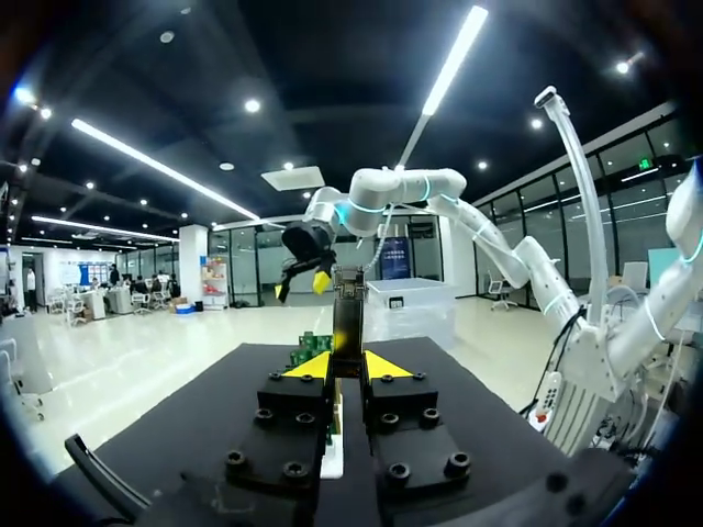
From the camera's viewpoint, the closer of point (x=268, y=321) and the module located at (x=348, y=313) is the module located at (x=348, y=313).
The estimated depth of point (x=265, y=220) from the camera is 19 ft.
Point (x=355, y=143) sits 10 ft from the camera.
